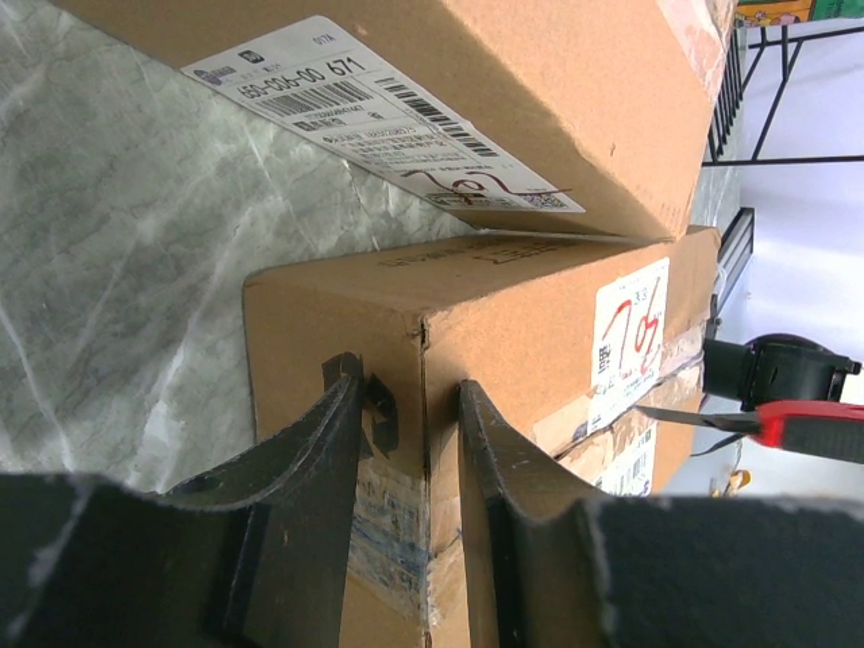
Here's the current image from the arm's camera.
Operator: Would an arrow drawn from the gripper pointing toward the red-and-black cutter at pixel [820, 428] aim to the right or left?
Robot: Right.
Operator: Suppose someone nudged the red-and-black cutter at pixel [820, 428] closer to the gripper. In the camera's view, would it shift left or right?
Robot: Left.
